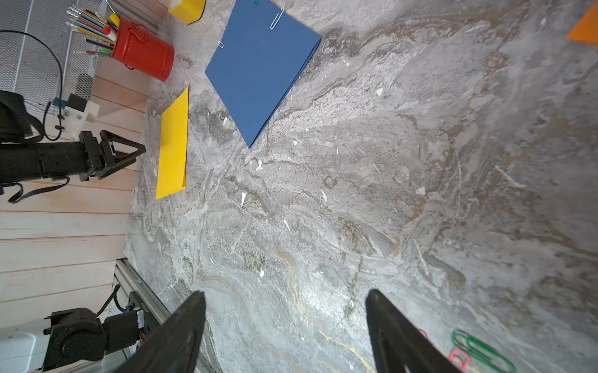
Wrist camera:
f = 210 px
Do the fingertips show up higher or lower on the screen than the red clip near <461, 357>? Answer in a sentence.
In the 2D image, the fingertips appear higher than the red clip near <461, 357>.

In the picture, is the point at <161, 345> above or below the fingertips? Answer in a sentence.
In the picture, the point at <161, 345> is below the fingertips.

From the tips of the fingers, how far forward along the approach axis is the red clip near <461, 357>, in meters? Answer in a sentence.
Depth-wise, along the approach, the red clip near <461, 357> lies in front of the fingers by 0.010 m.

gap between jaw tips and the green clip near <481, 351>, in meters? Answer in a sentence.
The green clip near <481, 351> lies roughly 0.129 m from the fingertips.

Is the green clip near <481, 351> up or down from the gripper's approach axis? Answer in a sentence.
For pointing at the green clip near <481, 351>, the required vertical shift in the gripper's frame is down.

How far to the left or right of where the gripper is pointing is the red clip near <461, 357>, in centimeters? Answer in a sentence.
Seen from the wrist camera, the red clip near <461, 357> is offset from the fingertips by 11.0 cm right.

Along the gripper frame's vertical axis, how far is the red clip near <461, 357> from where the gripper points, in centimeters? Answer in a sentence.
The up/down move of the end effector in its own frame that lines it up with the red clip near <461, 357> is 6.2 cm down.

